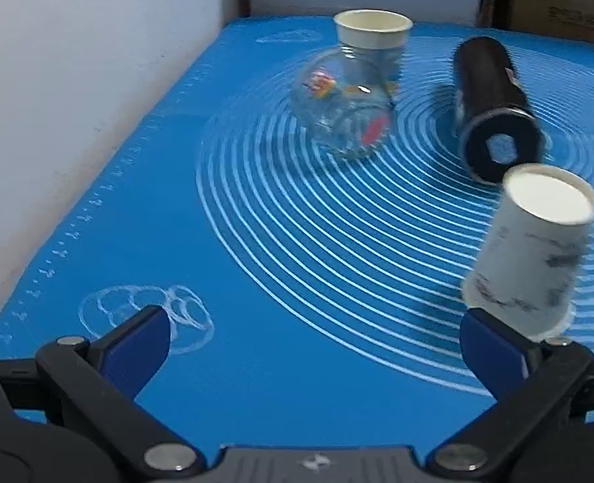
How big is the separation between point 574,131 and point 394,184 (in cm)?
21.6

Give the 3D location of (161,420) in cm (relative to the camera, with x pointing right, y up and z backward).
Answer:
(-6.7, -8.9, -22.7)

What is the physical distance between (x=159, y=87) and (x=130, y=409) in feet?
1.64

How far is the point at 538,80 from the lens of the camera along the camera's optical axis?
51.5cm

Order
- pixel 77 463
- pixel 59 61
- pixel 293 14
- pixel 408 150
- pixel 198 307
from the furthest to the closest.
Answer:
pixel 293 14 → pixel 408 150 → pixel 59 61 → pixel 198 307 → pixel 77 463

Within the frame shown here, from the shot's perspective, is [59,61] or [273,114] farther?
[273,114]

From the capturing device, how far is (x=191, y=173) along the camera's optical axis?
1.261 feet

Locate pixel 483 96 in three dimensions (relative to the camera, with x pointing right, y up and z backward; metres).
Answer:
(0.142, 0.110, -0.347)

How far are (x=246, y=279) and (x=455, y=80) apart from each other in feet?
0.88

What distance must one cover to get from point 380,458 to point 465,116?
0.33m

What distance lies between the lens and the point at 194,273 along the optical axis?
30.2 centimetres

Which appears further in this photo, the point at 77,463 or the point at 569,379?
the point at 569,379

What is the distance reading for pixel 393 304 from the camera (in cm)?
27.9

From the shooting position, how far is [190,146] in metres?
0.42

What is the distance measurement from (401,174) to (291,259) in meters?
0.12

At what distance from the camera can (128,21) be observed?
16.90 inches

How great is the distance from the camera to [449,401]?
22.9cm

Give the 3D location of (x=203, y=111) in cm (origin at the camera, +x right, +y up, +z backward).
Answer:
(-9.2, 12.6, -46.6)

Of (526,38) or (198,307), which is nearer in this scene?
(198,307)

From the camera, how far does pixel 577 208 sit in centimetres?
21.4

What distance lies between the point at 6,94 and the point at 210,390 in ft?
0.79

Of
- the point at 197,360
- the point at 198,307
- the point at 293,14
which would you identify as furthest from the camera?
the point at 293,14

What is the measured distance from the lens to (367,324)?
0.27 m
